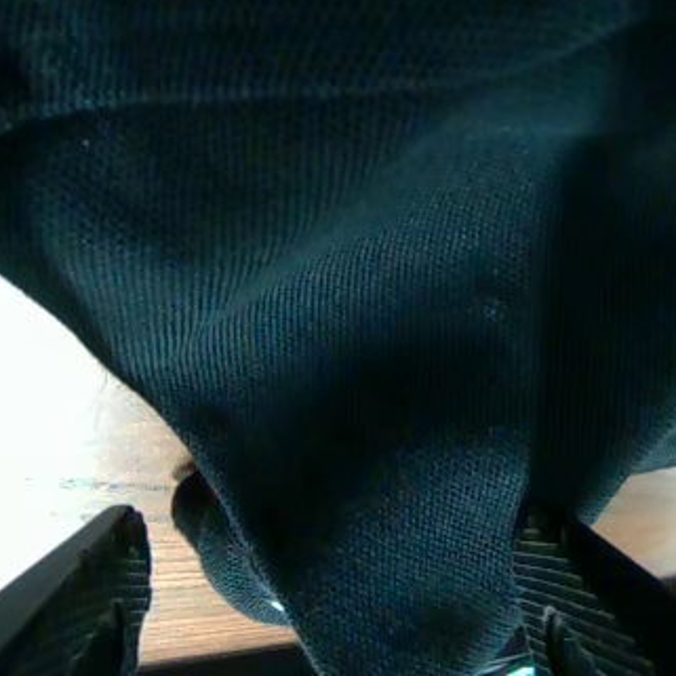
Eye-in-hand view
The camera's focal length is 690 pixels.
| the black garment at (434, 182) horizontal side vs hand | right |
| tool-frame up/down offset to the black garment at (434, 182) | 0.047m up |
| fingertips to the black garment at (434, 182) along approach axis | 0.014m |
